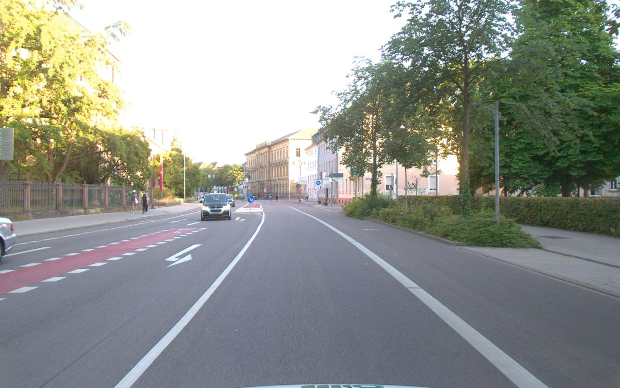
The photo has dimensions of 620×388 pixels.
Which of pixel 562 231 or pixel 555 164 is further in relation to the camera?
pixel 555 164

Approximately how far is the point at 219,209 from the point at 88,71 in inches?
469

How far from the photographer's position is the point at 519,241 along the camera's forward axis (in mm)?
16092

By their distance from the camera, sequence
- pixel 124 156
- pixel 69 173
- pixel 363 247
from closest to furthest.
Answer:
1. pixel 363 247
2. pixel 124 156
3. pixel 69 173

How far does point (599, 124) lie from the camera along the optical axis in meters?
31.5

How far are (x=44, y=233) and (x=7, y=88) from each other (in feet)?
50.8

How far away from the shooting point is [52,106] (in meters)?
32.3

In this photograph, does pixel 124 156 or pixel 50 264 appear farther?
pixel 124 156

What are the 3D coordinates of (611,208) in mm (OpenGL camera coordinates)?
(10592, -610, -18650)

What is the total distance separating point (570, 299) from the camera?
309 inches

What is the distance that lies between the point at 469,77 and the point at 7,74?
2787 centimetres

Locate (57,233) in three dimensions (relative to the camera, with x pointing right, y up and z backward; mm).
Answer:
(-11304, -1770, -22906)

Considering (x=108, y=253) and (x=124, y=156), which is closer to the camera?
(x=108, y=253)

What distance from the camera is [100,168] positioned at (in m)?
50.8

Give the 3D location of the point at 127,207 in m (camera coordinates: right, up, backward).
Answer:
(-15.94, -1.33, -44.34)

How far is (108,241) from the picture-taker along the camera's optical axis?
699 inches

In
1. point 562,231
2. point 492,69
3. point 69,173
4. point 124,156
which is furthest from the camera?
point 69,173

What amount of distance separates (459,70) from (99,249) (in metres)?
13.1

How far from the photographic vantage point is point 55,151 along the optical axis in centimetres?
4045

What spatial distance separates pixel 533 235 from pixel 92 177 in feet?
124

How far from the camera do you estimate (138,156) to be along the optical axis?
4628 centimetres

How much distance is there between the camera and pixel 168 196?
68.4 meters

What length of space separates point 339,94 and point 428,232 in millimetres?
17903
